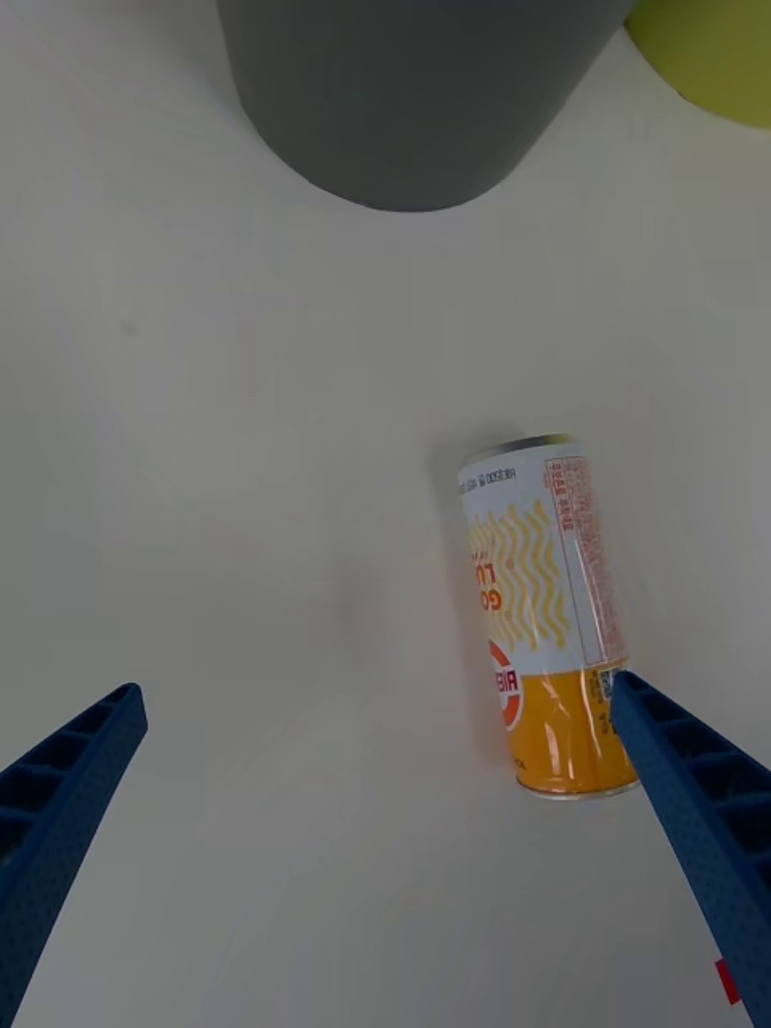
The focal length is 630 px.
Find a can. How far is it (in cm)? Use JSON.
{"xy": [554, 640], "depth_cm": 23.0}
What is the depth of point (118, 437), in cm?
26.1
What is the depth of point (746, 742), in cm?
28.5
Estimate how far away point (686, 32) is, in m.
0.310
